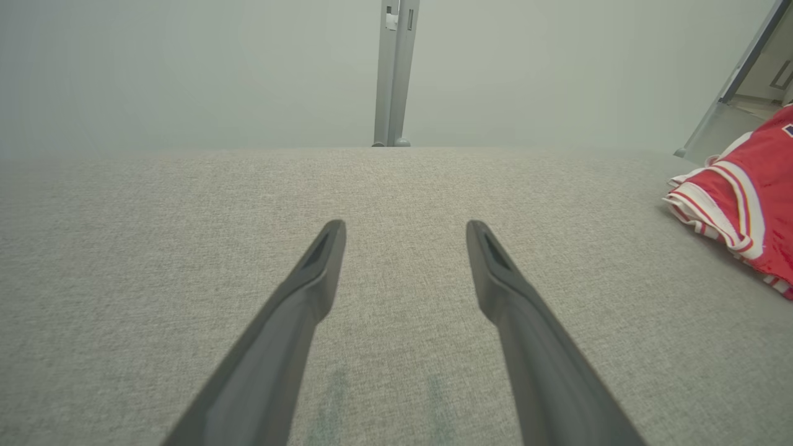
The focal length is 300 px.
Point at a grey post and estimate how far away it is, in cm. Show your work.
Pixel: (393, 75)
Edge pixels: (377, 72), (409, 74)
Apparent size = sqrt((409 - 377)^2 + (74 - 72)^2) = 32 px
Physical size ≈ 6.6 cm
Depth = focal length * physical size / apparent size = 300 * 6.6 / 32 = 61.9 cm
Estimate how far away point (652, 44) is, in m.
0.69
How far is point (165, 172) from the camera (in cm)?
26.1
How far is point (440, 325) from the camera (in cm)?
16.8
